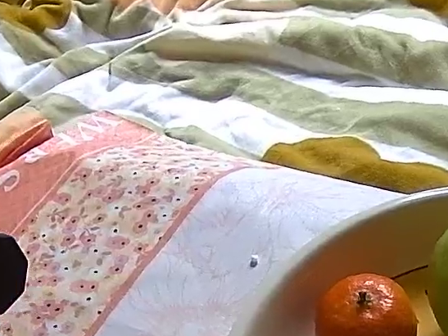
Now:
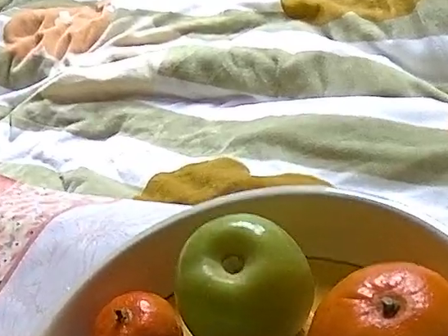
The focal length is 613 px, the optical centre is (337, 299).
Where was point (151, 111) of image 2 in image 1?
[268, 79]
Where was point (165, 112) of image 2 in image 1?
[283, 82]
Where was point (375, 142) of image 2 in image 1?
out of view
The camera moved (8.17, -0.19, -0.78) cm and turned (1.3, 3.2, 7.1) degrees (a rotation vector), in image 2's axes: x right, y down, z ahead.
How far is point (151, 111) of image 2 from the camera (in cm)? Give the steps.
Same point in image 1: (268, 79)
Lens distortion: too large to triangulate
Estimated depth ≈ 75.2 cm
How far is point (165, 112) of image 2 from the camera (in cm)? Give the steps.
Same point in image 1: (283, 82)
Lens distortion: too large to triangulate
Estimated depth ≈ 74.7 cm
